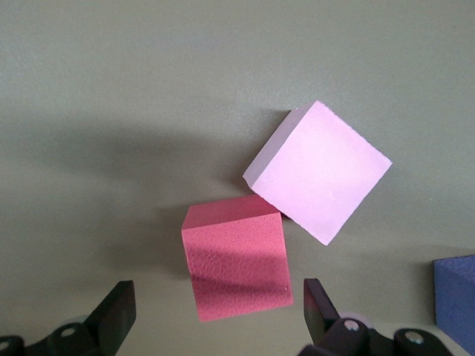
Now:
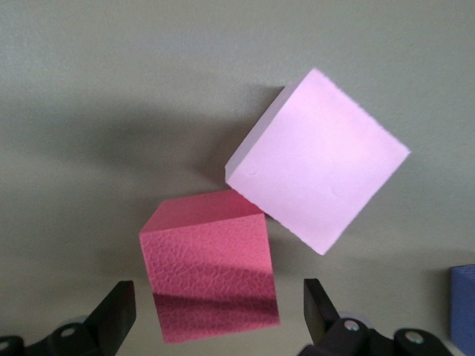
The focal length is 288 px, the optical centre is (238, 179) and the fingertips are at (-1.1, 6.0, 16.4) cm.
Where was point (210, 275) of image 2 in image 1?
[237, 263]
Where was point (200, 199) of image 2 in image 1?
[223, 204]
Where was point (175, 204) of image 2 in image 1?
[202, 208]
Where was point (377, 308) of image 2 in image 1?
[371, 297]
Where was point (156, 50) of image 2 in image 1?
[185, 81]
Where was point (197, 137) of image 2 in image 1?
[219, 152]
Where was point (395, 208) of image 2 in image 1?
[385, 210]
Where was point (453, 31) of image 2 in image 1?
[426, 65]
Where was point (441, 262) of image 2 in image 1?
[424, 255]
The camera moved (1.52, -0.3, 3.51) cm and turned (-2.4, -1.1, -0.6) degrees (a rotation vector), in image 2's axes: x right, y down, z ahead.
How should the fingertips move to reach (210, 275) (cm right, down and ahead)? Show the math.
Same point in image 1: (237, 263)
Lens distortion: small
Without the rotation = (237, 263) rotated by (2.4, 1.1, 0.6) degrees = (242, 250)
Parallax in x = 242 − 210 = 32 px
Pixels from centre = 242 − 238 = 4 px
Depth = (focal length × move right − pixels from centre × move ahead) ÷ parallax = (288 × 1.52 − 4 × 3.51) ÷ 32 = (437.76 − 14.04) ÷ 32 = 423.72 ÷ 32 = 13.2 cm
Right of the camera = (x − centre x) × depth ÷ focal length = (210 − 238) × 13.2 ÷ 288 = -1.3 cm
Down from the camera = (y − centre y) × depth ÷ focal length = (275 − 179) × 13.2 ÷ 288 = 4.4 cm
From the fingertips = (right, down, depth) − fingertips = (-1.3, 4.4, 13.2) − (-1.1, 6.0, 16.4) = (-0.2, -1.6, -3.2) cm
Between the fingers? no
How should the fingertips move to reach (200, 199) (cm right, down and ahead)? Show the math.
Same point in image 1: (223, 204)
Lens distortion: small
Without the rotation = (223, 204) rotated by (2.4, 1.1, 0.6) degrees = (228, 192)
Parallax in x = 228 − 200 = 28 px
Pixels from centre = 228 − 238 = -10 px
Depth = (focal length × move right − pixels from centre × move ahead) ÷ parallax = (288 × 1.52 − (-10) × 3.51) ÷ 28 = (437.76 − (-35.1)) ÷ 28 = 472.86 ÷ 28 = 16.9 cm
Right of the camera = (x − centre x) × depth ÷ focal length = (200 − 238) × 16.9 ÷ 288 = -2.2 cm
Down from the camera = (y − centre y) × depth ÷ focal length = (199 − 179) × 16.9 ÷ 288 = 1.2 cm
From the fingertips = (right, down, depth) − fingertips = (-2.2, 1.2, 16.9) − (-1.1, 6.0, 16.4) = (-1.1, -4.8, 0.5) cm
Between the fingers? no
